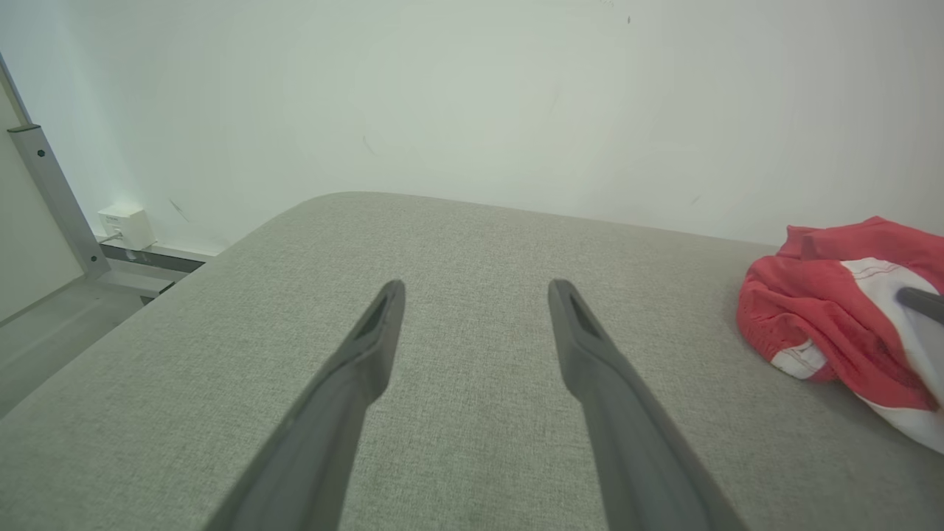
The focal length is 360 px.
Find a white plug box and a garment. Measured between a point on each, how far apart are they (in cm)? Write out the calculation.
White plug box: at (122, 218), depth ≈ 77.0 cm
Garment: at (827, 325), depth ≈ 22.4 cm
Gap across the image ≈ 104.5 cm
Depth gap = 77.0 - 22.4 = 54.6 cm
Distance = sqrt(gap across the image^2 + depth gap^2) = sqrt(104.5^2 + 54.6^2) = 117.9 cm
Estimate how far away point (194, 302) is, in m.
0.29
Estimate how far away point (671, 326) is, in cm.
28.3
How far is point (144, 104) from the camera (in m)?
0.67
